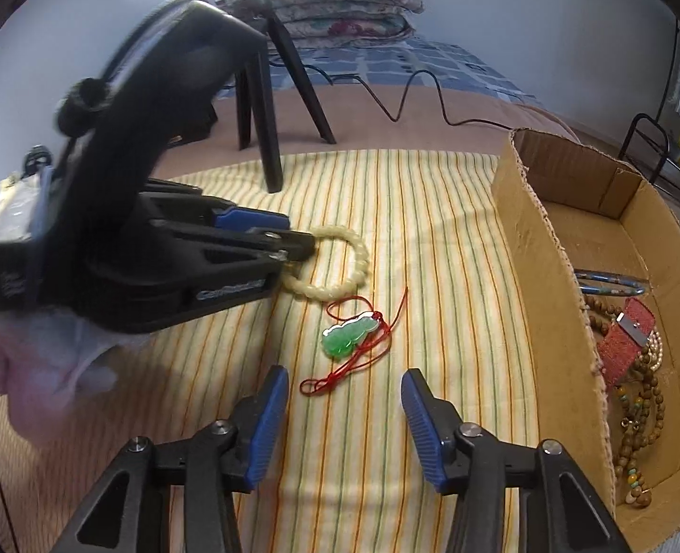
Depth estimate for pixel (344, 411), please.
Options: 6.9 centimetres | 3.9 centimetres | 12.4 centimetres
12.4 centimetres
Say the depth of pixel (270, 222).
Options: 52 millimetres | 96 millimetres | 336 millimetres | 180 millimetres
180 millimetres
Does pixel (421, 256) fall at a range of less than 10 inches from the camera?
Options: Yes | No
Yes
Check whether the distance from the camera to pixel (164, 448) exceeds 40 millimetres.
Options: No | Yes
Yes
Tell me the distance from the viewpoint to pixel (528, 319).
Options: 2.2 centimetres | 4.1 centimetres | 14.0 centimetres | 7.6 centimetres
14.0 centimetres
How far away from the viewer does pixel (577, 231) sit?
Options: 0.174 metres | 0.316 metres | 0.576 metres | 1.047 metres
0.174 metres
